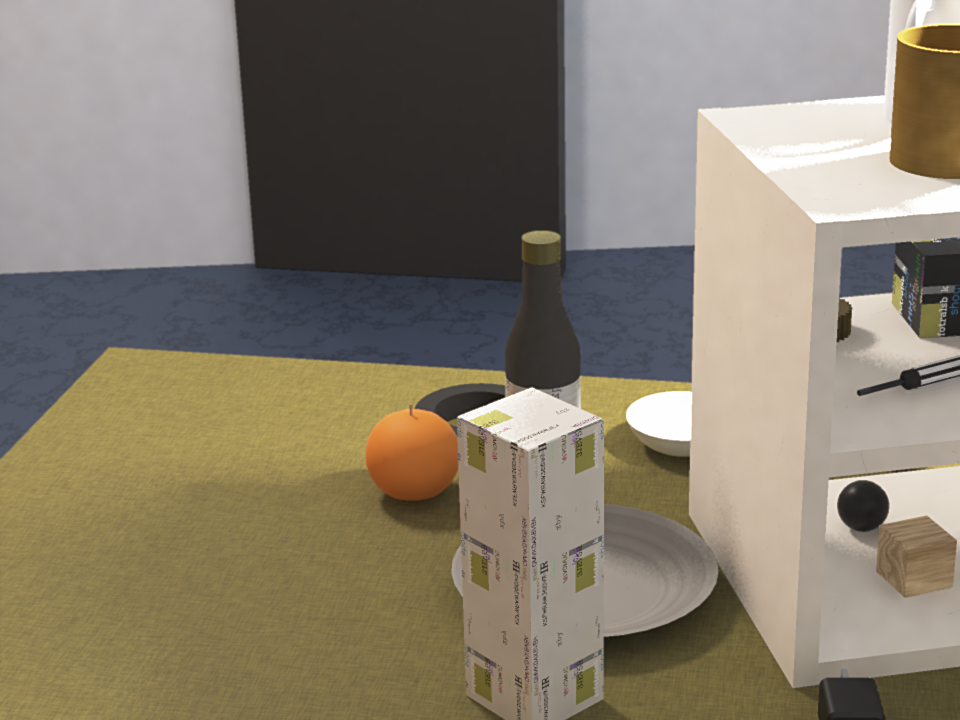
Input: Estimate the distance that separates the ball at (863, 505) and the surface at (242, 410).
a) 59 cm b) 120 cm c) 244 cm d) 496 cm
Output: a) 59 cm
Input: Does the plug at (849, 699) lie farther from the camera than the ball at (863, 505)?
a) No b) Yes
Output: a) No
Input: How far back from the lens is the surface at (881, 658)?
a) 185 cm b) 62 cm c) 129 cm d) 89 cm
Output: c) 129 cm
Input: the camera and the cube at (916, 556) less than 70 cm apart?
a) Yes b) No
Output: b) No
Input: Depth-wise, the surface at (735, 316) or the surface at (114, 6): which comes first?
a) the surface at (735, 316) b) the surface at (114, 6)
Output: a) the surface at (735, 316)
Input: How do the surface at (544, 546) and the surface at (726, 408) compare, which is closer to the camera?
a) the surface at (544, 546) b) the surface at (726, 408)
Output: a) the surface at (544, 546)
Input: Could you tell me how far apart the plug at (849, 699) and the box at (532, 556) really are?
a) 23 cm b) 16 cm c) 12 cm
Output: a) 23 cm
